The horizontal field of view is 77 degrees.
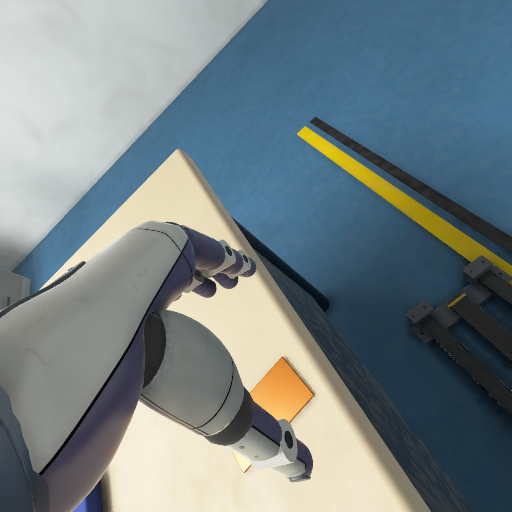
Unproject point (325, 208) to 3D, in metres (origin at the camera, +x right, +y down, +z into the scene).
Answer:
(0.305, -0.209, 1.400)

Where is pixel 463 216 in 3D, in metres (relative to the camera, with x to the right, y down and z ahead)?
(0.692, -0.132, 1.063)

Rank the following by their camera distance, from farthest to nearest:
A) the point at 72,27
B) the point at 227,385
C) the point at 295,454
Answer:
the point at 72,27 → the point at 295,454 → the point at 227,385

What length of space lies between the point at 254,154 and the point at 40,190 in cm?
215.4

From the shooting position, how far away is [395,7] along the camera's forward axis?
5.665 ft

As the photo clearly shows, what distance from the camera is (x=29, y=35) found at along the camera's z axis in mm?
2193

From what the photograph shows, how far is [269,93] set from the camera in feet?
6.689

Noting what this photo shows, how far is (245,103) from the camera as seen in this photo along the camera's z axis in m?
2.146

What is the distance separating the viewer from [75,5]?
2196 millimetres

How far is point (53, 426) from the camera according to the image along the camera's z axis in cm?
6.2

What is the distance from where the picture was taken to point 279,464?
133 millimetres

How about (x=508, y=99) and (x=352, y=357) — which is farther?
(x=508, y=99)

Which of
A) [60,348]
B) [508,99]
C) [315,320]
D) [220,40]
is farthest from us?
[220,40]

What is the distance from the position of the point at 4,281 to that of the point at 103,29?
6.873 feet

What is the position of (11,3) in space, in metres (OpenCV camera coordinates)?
(-1.584, -1.636, 2.066)

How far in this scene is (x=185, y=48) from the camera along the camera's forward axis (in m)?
2.628

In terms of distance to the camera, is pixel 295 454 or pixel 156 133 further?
pixel 156 133

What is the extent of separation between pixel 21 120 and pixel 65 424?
125.29 inches

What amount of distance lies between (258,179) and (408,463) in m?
1.450

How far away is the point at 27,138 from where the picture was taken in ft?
8.393

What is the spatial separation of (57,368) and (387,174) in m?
1.410

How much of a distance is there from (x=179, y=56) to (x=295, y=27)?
1.007 m
